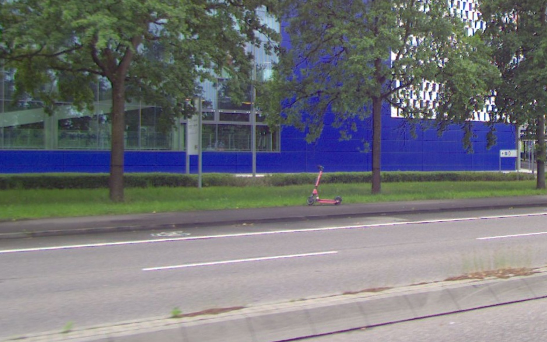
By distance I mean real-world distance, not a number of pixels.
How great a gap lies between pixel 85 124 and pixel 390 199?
142 feet

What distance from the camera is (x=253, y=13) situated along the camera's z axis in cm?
2054

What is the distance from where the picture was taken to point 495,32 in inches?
1130

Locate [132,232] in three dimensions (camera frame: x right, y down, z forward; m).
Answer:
(-2.84, 1.20, 12.44)

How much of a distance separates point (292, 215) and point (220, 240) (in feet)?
15.7

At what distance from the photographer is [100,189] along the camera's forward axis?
23.6m

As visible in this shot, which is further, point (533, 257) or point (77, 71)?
point (77, 71)

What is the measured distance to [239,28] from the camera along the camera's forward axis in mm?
22858

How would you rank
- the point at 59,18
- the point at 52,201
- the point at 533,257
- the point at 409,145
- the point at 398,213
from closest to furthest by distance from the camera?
1. the point at 533,257
2. the point at 398,213
3. the point at 59,18
4. the point at 52,201
5. the point at 409,145

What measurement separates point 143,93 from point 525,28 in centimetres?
1766

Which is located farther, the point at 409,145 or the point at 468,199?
the point at 409,145

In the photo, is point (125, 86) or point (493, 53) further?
point (493, 53)

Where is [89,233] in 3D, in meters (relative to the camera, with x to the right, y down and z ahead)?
(-3.62, 1.18, 12.21)

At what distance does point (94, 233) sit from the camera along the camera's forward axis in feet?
40.7

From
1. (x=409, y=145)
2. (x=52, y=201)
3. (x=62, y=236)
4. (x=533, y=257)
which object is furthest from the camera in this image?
(x=409, y=145)

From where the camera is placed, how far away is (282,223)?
13.4 meters

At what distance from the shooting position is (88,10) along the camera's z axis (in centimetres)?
1502

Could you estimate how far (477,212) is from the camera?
584 inches

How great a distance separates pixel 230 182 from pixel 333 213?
12.5m

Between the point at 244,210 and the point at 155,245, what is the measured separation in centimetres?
549

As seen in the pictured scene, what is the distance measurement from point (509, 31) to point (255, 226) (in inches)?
712

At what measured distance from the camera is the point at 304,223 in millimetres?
13075

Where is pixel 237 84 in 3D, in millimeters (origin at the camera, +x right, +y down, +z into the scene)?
(-1213, -2939, 20476)
